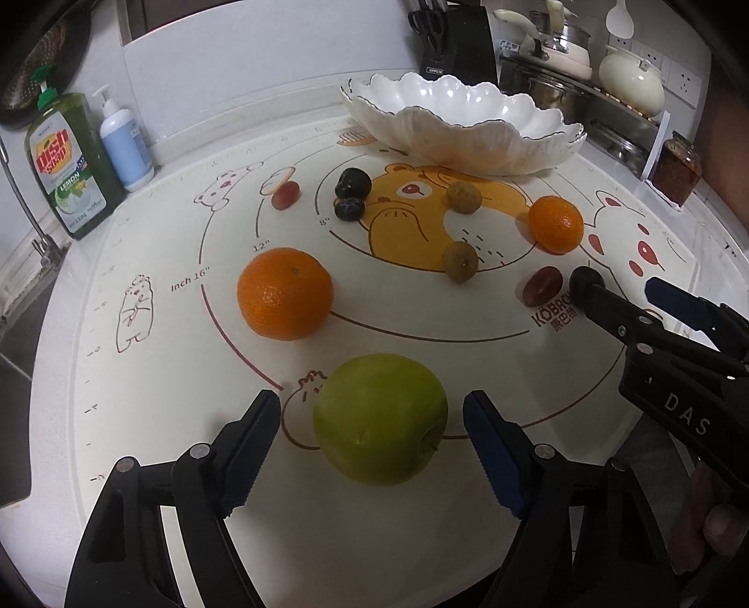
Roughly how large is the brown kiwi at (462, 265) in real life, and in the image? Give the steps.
True span ≈ 2.3 cm
Endpoints: (451, 243), (469, 279)
Span in the image = sqrt((469 - 451)^2 + (279 - 243)^2) = 40 px
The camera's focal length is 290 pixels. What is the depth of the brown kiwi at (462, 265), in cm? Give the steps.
Distance from the camera = focal length * true span / span in the image = 290 * 2.3 / 40 = 16.7 cm
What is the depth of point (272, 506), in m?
0.10
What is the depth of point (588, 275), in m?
0.14
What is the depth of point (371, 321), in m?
0.15
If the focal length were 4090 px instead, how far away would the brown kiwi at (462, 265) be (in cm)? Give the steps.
Distance from the camera = focal length * true span / span in the image = 4090 * 2.3 / 40 = 235.2 cm
